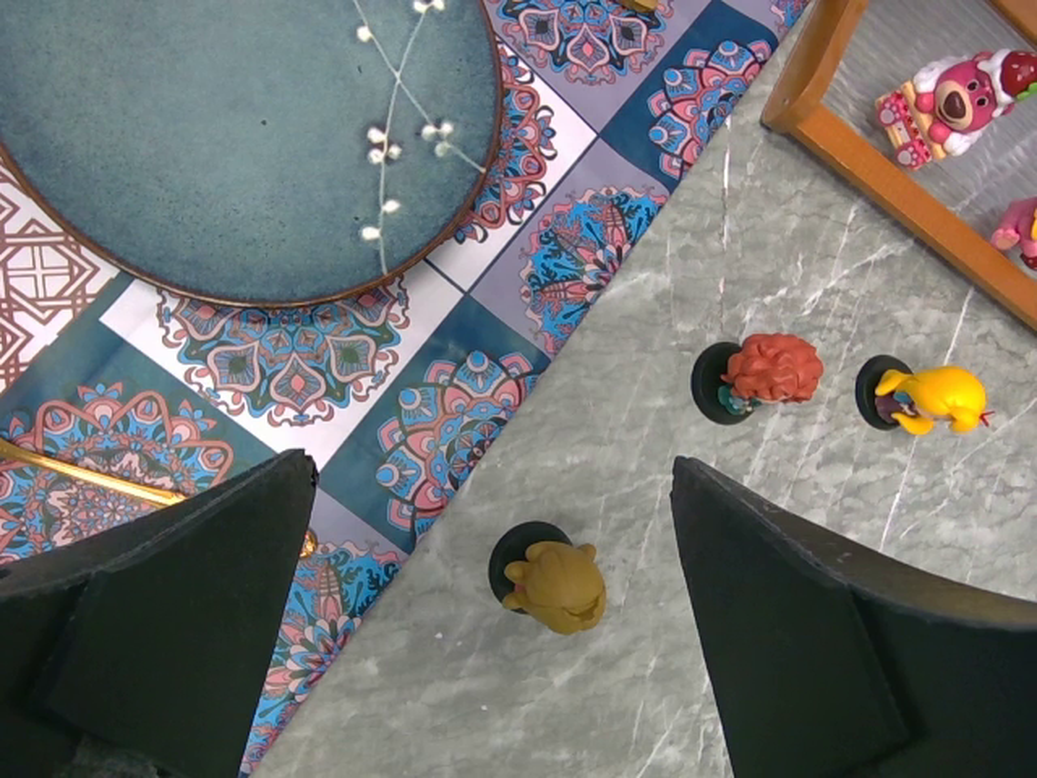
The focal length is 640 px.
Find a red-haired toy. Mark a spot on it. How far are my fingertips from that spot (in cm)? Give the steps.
Where the fingertips would meet: at (491, 468), depth ≈ 14.9 cm
Red-haired toy: at (775, 368), depth ≈ 31.0 cm
Ahead = object depth − fingertip depth = 31.0 − 14.9 = 16.1 cm
Right of the fingertips ≈ 13.3 cm
Down from the fingertips ≈ -3.0 cm
Total distance = √(ahead² + right² + down²) = √(16.1² + 13.3² + (-3.0)²) = 21.1 cm
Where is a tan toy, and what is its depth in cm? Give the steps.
Position in the image: (545, 576)
Edge pixels: (531, 616), (568, 540)
Apparent span = √((568 − 531)² + (616 − 540)²) = 85 px
True span ≈ 3.8 cm
Depth = focal length × true span ÷ apparent span = 640 × 3.8 ÷ 85 = 28.6 cm
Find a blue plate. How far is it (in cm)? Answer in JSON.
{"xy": [243, 153], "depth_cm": 28.1}
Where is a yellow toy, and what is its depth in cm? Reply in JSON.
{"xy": [901, 397], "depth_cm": 36.5}
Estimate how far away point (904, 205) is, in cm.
37.3
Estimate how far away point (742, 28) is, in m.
0.364
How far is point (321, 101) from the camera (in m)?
0.292
